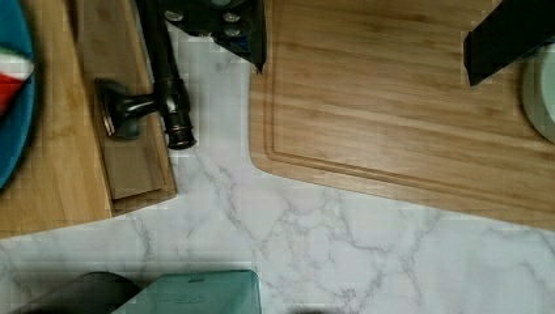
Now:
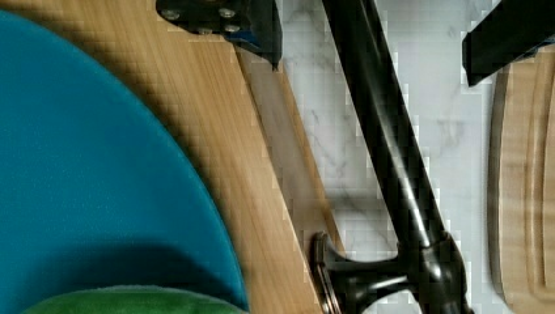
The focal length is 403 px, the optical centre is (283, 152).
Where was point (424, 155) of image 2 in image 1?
[215, 67]
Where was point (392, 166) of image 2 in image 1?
[151, 38]
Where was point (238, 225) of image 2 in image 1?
[46, 41]
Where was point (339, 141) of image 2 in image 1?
hidden
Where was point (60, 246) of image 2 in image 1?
out of view
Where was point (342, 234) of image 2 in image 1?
hidden
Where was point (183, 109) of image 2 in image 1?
out of view
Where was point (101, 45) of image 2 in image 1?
out of view
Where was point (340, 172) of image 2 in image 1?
hidden
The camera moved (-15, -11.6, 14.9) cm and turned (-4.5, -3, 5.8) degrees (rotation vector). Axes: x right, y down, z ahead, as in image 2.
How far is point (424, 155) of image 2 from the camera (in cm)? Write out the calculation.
Same point in image 1: (215, 67)
Lens distortion: small
Without the rotation = (215, 67) rotated by (4.5, 3, -5.8) degrees = (225, 41)
Disparity in x = 225 - 424 = -199 px
Pixels from centre = 225 - 283 = -58 px
Depth = (focal length · move right - pixels from centre · move ahead) / disparity = (403 · (-15) - (-58) · 14.9) / (-199) = (-6045 - (-864.2)) / (-199) = -5180.8 / (-199) = 26.0 cm
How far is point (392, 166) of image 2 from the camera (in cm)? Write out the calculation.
Same point in image 1: (151, 38)
Lens distortion: small
Without the rotation = (151, 38) rotated by (4.5, 3, -5.8) degrees = (159, 18)
Disparity in x = 159 - 392 = -233 px
Pixels from centre = 159 - 283 = -124 px
Depth = (focal length · move right - pixels from centre · move ahead) / disparity = (403 · (-15) - (-124) · 14.9) / (-233) = (-6045 - (-1847.6)) / (-233) = -4197.4 / (-233) = 18.0 cm
